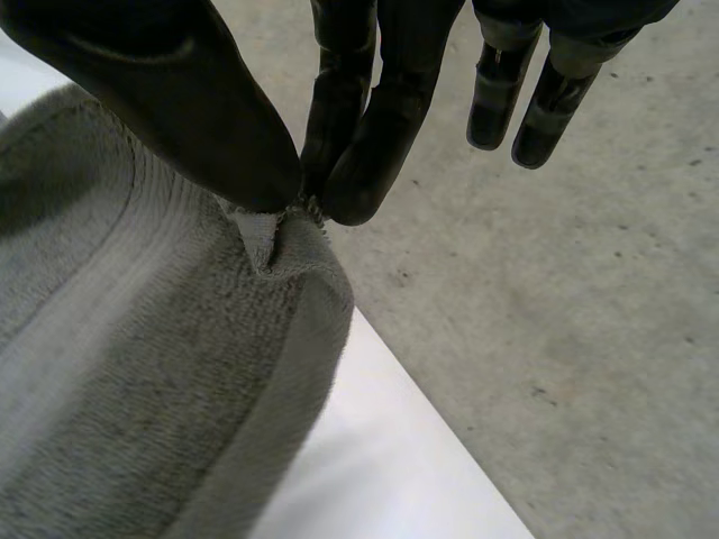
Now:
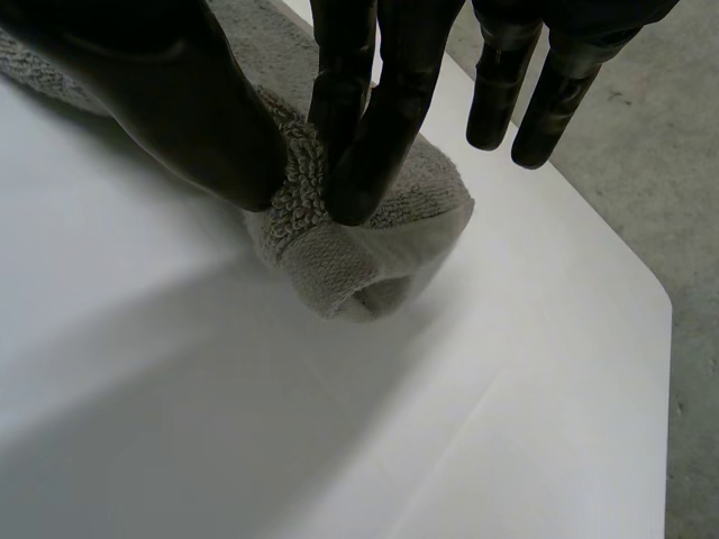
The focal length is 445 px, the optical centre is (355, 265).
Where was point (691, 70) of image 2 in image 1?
[616, 381]
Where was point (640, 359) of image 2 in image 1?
out of view
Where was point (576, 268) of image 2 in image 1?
out of view
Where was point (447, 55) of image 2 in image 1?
[360, 315]
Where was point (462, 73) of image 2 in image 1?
[374, 339]
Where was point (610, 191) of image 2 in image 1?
[543, 506]
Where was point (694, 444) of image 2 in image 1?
out of view
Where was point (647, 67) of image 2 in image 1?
[570, 369]
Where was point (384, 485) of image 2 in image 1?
out of view
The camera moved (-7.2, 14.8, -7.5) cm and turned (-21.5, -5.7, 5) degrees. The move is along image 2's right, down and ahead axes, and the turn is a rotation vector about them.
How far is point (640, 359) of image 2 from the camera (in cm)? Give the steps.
Same point in image 1: out of view, so can't triangulate
Estimated depth ≈ 38.4 cm
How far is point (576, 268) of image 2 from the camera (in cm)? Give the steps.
Same point in image 1: out of view, so can't triangulate
Estimated depth ≈ 41.8 cm
